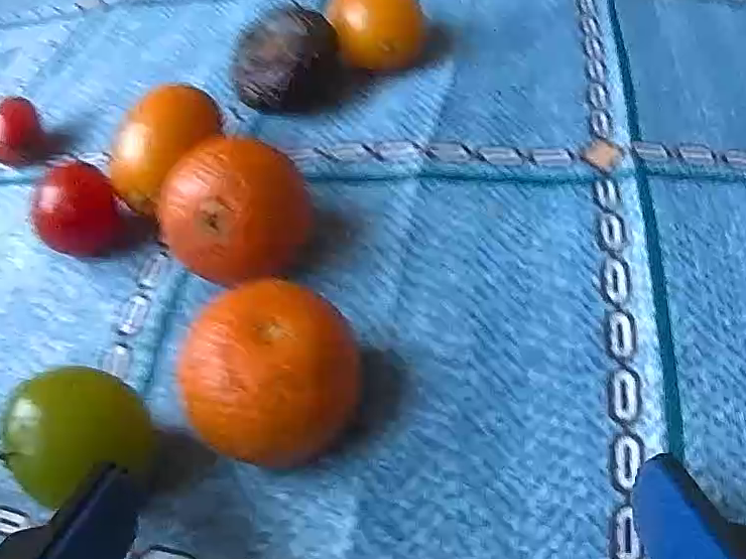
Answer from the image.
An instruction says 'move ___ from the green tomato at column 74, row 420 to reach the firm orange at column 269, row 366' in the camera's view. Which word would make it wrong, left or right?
left
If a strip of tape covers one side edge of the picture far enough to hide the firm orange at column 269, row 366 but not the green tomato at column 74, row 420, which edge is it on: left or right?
right
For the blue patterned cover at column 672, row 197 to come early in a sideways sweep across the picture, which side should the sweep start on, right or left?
right
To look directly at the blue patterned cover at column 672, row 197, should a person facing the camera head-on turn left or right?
left
